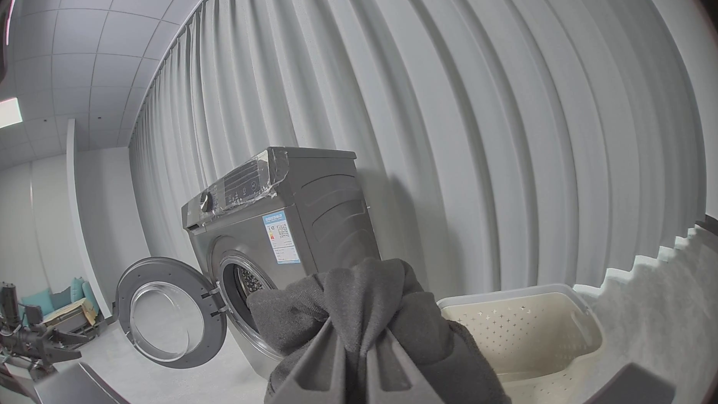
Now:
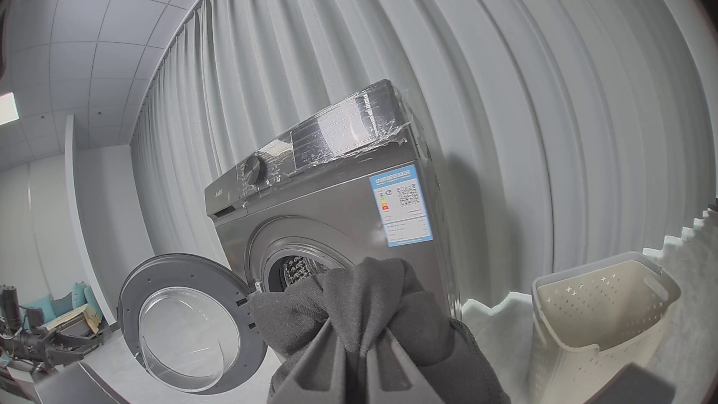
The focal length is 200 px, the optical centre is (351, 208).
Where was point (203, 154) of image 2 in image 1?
[191, 164]
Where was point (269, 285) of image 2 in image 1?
[224, 284]
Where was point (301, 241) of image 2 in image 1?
[238, 254]
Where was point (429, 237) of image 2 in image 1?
[298, 260]
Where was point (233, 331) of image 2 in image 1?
[199, 319]
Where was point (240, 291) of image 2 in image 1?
[204, 287]
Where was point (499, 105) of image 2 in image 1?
[439, 130]
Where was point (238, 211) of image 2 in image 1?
[201, 228]
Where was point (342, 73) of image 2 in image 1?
[299, 102]
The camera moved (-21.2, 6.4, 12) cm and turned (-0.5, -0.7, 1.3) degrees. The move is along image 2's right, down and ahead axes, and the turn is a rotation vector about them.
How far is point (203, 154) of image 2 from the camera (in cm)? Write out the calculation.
Match in image 1: (191, 164)
Lens distortion: too large to triangulate
Depth by eye ≈ 128.9 cm
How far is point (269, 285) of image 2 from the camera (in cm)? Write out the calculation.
Match in image 1: (224, 284)
Lens distortion: too large to triangulate
Depth by eye ≈ 48.7 cm
